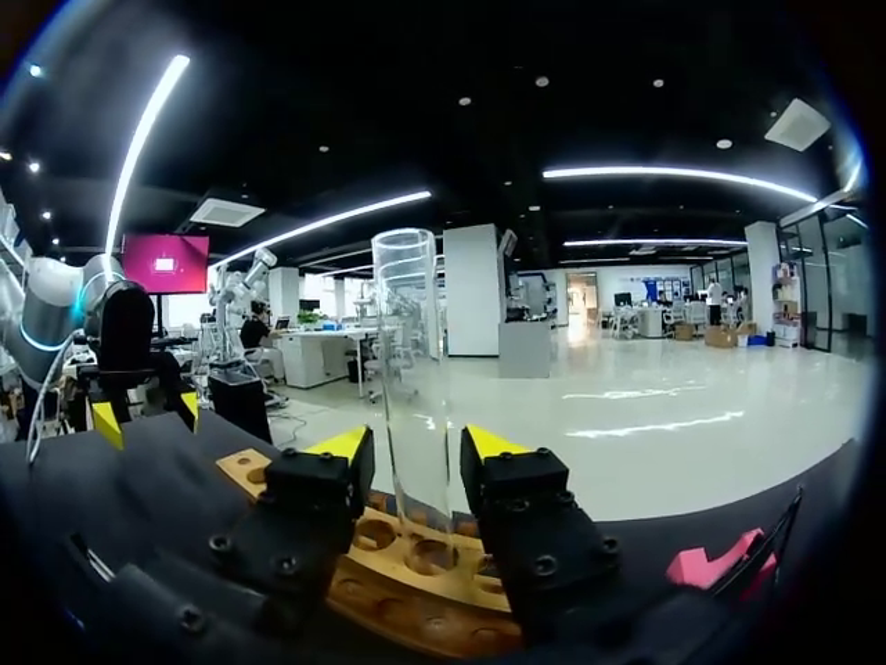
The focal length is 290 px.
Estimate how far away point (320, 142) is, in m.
2.355
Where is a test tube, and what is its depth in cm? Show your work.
Location: (404, 252)
Opposite edges: (384, 404), (448, 399)
Size in pixels = sqrt((448 - 384)**2 + (404 - 399)**2) = 64 px
Actual size ~ 2.3 cm
Distance = focal length * actual size / size in pixels = 290 * 2.3 / 64 = 10.4 cm
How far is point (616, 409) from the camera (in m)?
2.216
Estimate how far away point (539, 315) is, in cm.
506.3
